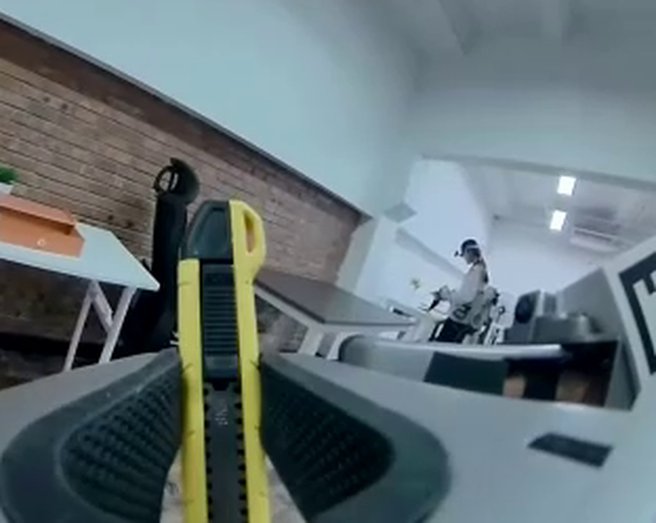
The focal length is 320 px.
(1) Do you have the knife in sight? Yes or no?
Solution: yes
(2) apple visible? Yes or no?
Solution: no
